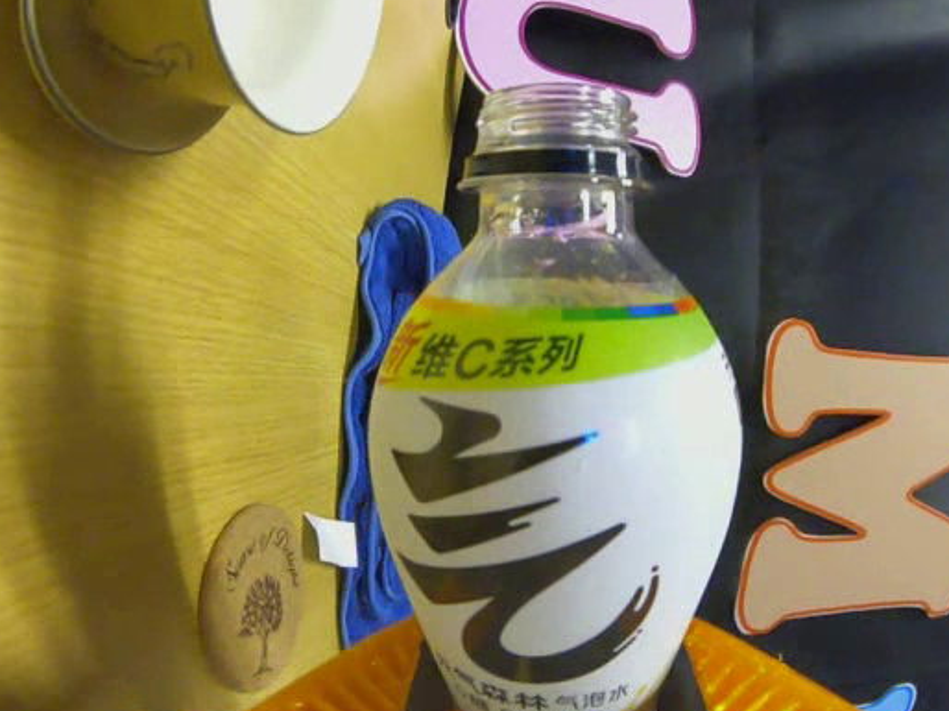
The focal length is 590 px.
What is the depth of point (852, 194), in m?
0.55
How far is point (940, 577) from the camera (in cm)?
56.7
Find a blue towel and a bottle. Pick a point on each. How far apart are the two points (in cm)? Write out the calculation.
Blue towel: at (408, 244), depth ≈ 43.9 cm
Bottle: at (556, 416), depth ≈ 7.4 cm
Difference in the image plane ≈ 15.9 cm
Depth difference = 43.9 − 7.4 = 36.5 cm
Distance = √(difference in the image plane² + depth difference²) = √(15.9² + 36.5²) = 39.8 cm
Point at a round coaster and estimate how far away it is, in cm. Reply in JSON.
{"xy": [253, 558], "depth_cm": 24.9}
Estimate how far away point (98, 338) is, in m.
0.15
